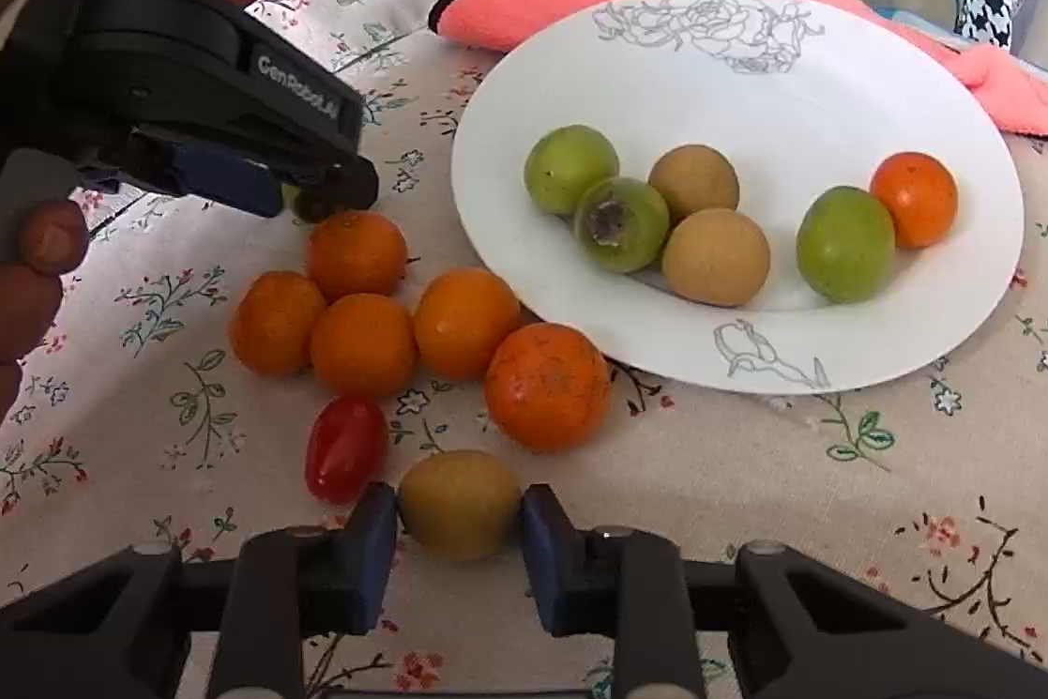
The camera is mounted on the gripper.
- Who is nearer to the camera, the white plate or the red cherry tomato? Return JSON.
- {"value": "red cherry tomato"}
- What is the depth value of the yellow-brown fruit in inches? No need to be exact. Return JSON.
- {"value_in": 5}
- Exceeds 2 inches in width: the red cherry tomato? Return JSON.
- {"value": false}
